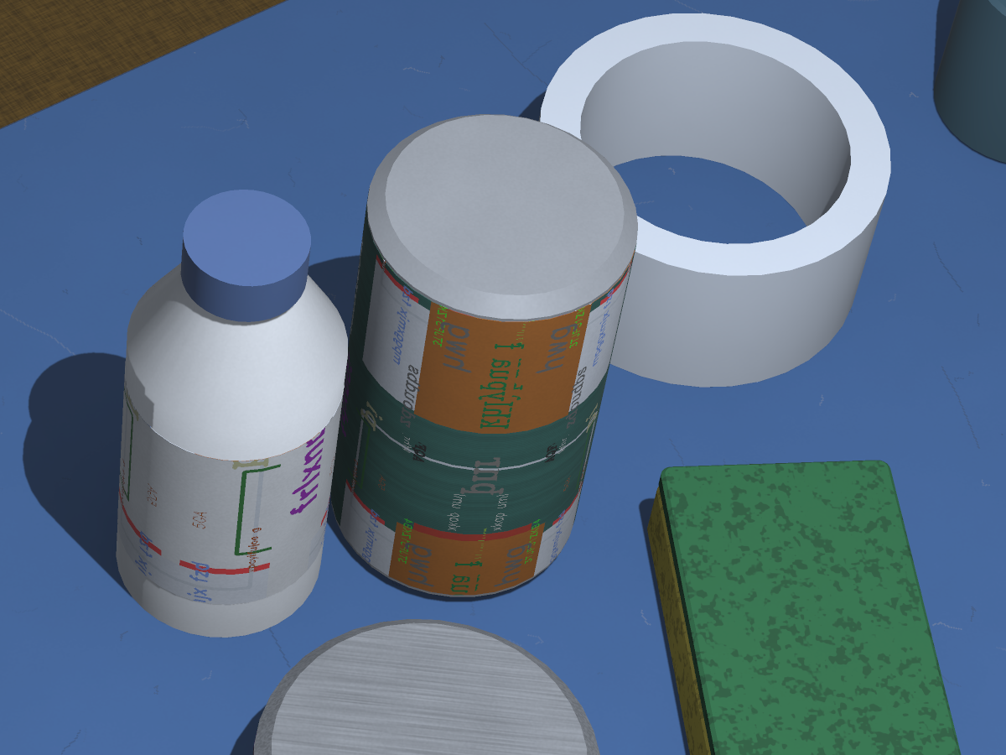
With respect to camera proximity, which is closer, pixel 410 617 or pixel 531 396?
pixel 531 396

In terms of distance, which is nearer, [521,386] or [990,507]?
[521,386]

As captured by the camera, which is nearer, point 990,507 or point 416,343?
point 416,343

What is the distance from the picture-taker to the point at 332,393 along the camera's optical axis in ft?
2.72

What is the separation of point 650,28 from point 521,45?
0.07 metres

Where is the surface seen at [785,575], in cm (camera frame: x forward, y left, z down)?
(88.5, -7.3, 5.1)

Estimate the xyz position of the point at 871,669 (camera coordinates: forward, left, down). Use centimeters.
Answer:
(86.9, -9.3, 7.4)

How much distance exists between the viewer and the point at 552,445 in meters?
0.86

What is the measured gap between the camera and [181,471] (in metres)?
0.83

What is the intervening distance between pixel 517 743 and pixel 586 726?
1.9 centimetres

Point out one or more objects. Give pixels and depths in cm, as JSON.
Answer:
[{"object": "bottle", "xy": [230, 423], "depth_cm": 81.6}]

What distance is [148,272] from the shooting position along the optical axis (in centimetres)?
95.9

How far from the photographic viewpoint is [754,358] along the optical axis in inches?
37.41

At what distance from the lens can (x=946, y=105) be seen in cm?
102.6

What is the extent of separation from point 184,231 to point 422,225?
0.06m

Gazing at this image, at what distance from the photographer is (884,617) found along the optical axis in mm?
880

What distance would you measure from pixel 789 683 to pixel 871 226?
0.475 ft

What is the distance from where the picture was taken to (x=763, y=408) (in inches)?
37.56
